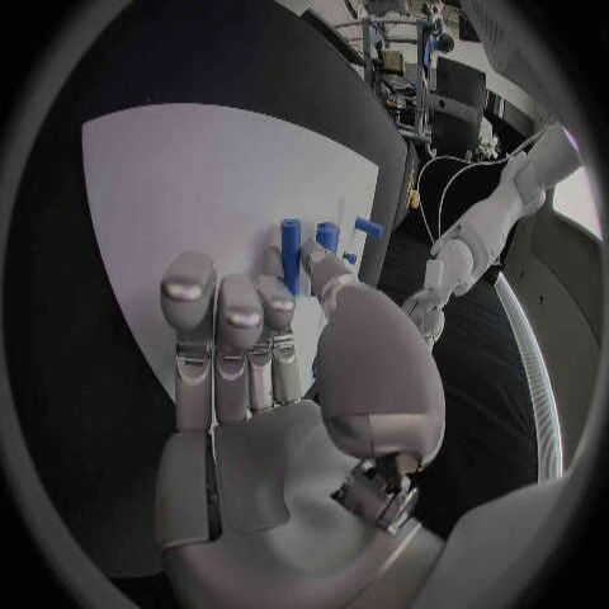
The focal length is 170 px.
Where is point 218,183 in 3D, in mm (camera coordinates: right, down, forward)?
(-49, -59, 86)

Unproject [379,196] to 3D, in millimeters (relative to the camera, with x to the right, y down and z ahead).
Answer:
(185, -201, 338)

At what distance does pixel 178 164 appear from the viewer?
0.064 metres

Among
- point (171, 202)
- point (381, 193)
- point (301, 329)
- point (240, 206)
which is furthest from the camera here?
point (381, 193)

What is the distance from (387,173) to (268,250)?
380mm

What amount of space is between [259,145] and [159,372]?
0.475 ft

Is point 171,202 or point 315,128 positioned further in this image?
point 315,128

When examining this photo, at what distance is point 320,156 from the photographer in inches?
5.72

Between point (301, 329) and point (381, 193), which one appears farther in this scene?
point (381, 193)

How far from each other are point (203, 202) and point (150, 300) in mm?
56

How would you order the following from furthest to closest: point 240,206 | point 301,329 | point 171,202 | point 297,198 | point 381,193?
point 381,193
point 301,329
point 297,198
point 240,206
point 171,202

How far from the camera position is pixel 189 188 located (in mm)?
74

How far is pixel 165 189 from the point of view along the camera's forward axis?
0.064 m

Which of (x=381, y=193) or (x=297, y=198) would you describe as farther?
(x=381, y=193)

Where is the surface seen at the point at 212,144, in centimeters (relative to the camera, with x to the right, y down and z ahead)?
(-5.0, -7.4, 7.3)

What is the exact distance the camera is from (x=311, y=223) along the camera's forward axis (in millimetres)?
171

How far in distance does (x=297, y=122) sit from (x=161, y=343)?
16.9cm

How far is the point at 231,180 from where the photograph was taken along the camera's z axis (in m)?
0.092

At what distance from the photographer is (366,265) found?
443 mm

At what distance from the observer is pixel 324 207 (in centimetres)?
17.8

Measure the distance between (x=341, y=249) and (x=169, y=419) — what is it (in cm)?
26.8

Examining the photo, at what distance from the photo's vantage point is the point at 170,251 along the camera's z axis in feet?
0.255

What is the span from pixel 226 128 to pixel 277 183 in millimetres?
53
